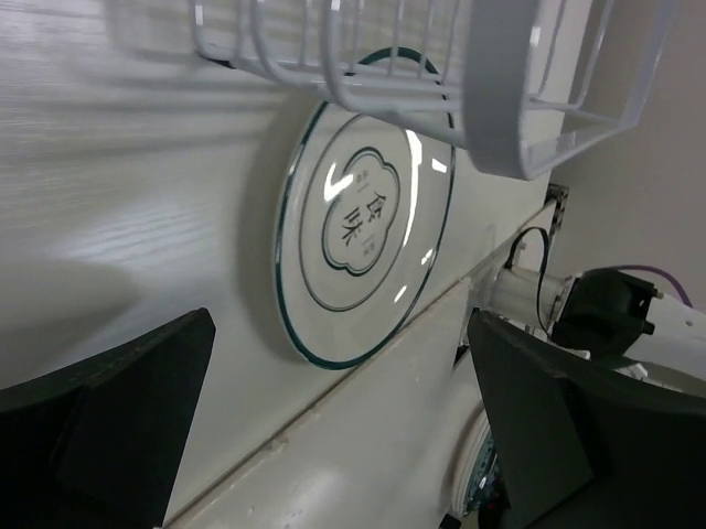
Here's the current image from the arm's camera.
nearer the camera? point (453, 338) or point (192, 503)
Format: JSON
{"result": "point (192, 503)"}
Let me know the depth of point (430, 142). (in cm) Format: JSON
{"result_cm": 29.7}
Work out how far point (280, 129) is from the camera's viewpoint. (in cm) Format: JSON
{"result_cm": 18.1}
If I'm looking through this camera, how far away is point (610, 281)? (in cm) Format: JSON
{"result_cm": 45.8}
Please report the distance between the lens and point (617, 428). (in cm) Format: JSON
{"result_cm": 6.4}
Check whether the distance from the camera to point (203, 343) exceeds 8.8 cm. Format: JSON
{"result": true}
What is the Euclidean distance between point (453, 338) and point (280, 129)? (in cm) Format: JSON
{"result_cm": 34.7}
